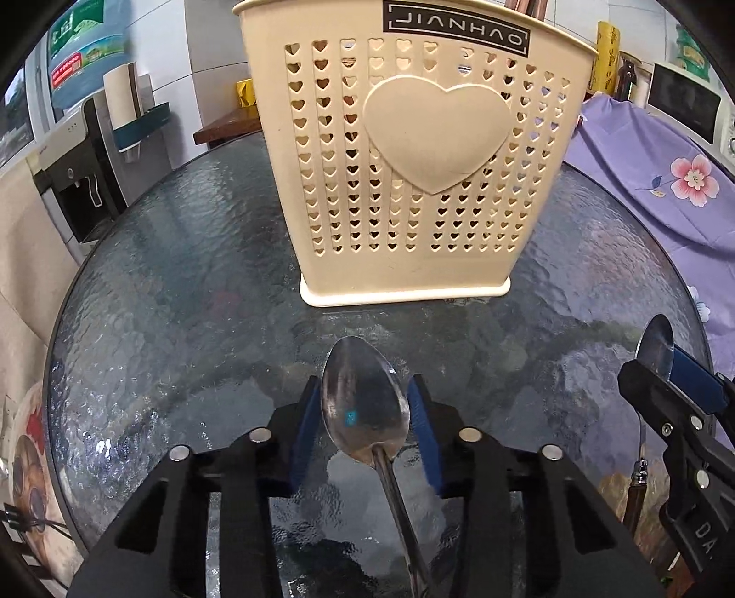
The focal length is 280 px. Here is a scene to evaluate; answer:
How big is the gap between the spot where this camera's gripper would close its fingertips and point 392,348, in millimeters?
26

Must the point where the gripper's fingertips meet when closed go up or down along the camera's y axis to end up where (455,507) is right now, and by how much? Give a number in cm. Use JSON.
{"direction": "down", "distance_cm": 5.1}

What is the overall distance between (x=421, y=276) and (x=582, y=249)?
0.622ft

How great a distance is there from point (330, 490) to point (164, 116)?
881 millimetres

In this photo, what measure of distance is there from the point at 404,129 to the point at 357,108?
19 mm

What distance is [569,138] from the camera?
83mm

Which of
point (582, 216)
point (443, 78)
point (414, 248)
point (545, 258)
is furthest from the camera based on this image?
point (582, 216)

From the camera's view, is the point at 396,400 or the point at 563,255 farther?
the point at 563,255

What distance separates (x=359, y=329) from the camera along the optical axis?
155 millimetres

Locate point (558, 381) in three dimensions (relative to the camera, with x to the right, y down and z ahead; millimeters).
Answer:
(109, 41, 130)

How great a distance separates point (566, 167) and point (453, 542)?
21.49 inches

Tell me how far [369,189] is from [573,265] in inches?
7.69

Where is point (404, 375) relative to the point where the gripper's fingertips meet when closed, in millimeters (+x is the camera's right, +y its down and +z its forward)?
(19, -2, 7)

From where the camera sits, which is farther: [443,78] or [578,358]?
[578,358]

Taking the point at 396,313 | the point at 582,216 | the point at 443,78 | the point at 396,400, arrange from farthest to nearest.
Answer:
the point at 582,216
the point at 396,313
the point at 396,400
the point at 443,78

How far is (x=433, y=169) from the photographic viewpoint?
3.92 inches

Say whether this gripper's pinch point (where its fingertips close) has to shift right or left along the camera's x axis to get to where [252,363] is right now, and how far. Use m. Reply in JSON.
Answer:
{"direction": "left", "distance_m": 0.062}

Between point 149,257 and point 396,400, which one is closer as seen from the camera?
point 396,400

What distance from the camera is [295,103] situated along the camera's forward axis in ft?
0.249

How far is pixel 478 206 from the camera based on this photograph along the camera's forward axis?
0.382ft

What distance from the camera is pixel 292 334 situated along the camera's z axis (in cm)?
15.3

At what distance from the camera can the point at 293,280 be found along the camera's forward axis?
179mm

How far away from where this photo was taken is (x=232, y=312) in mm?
164

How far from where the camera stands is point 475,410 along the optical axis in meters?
0.124

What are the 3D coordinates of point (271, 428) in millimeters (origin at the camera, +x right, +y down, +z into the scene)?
(-32, 40, 85)

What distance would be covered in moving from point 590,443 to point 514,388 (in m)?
0.061

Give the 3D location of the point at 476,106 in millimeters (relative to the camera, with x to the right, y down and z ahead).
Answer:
(40, -74, 77)
